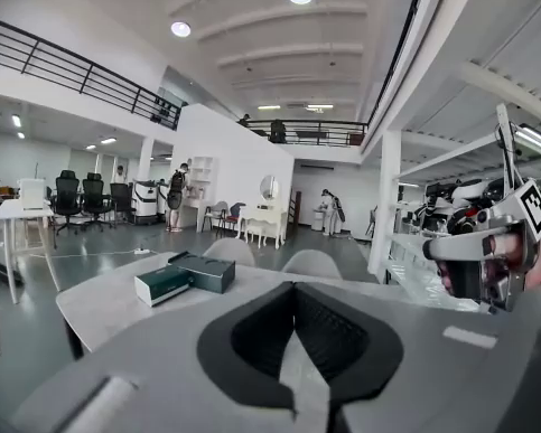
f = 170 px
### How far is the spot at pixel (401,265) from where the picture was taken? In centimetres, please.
around 210.4 cm

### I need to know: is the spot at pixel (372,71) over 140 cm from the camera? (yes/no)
yes

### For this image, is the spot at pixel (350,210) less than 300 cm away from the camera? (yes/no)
no

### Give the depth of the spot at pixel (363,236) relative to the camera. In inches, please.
around 197.0 in

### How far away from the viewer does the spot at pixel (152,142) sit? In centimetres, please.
around 410.5 cm

